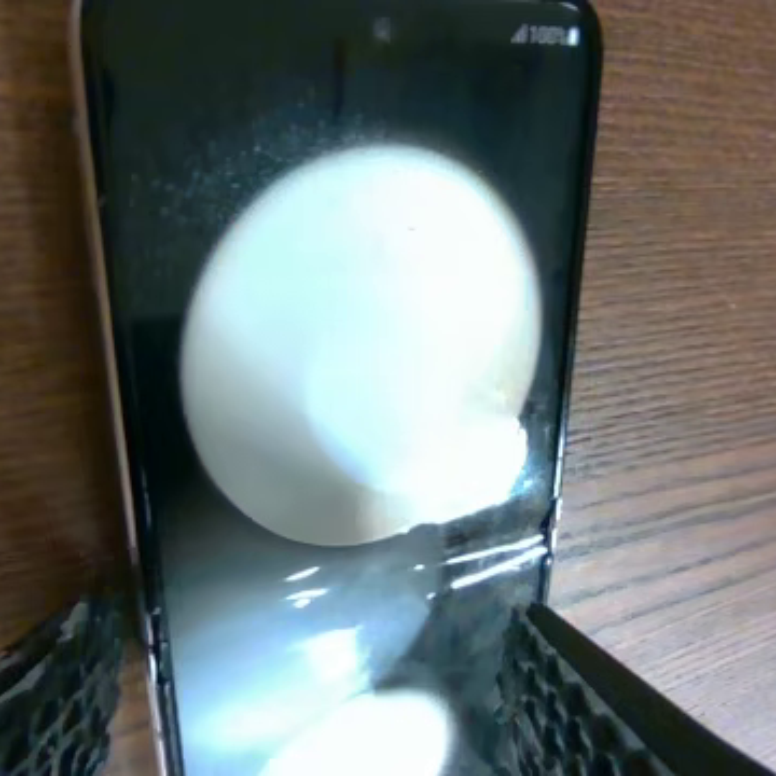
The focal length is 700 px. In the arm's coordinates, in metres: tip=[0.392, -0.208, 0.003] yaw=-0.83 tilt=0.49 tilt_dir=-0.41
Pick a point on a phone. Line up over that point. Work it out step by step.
Phone: pixel (337, 143)
Going straight down, the gripper lands at: (301, 619)
Gap right in the picture ≈ 0.003 m
Gap up in the picture ≈ 0.064 m
Picture right, in the arm's axes = (cos(yaw), sin(yaw)) = (cos(-0.83), sin(-0.83)) = (0.675, -0.738)
Picture up, in the arm's axes = (-sin(yaw), cos(yaw)) = (0.738, 0.675)
Move = gap right × picture right + gap up × picture up = 0.003 × (0.675, -0.738) + 0.064 × (0.738, 0.675) = (0.049, 0.041) m
Goal = tip + move = (0.392, -0.208) + (0.049, 0.041) = (0.441, -0.167) m
Distance to move = √(0.049² + 0.041²) = 0.064 m
Lined up before moving (within 0.02 m)? 0.064 ≥ 0.02, so no
